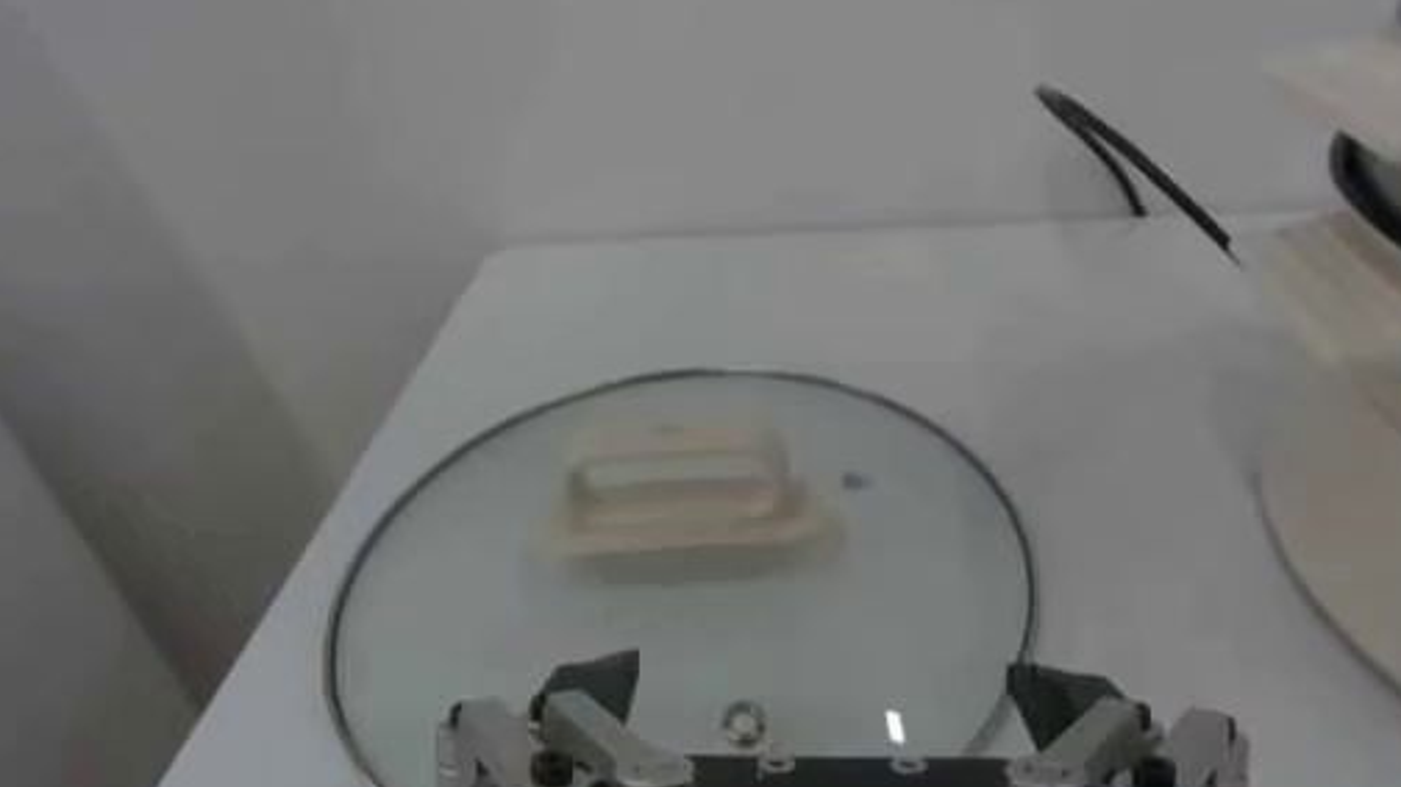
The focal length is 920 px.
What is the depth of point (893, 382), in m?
0.484
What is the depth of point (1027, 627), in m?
0.346
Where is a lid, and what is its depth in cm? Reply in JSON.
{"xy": [818, 602], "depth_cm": 35.8}
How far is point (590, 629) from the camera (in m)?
0.353
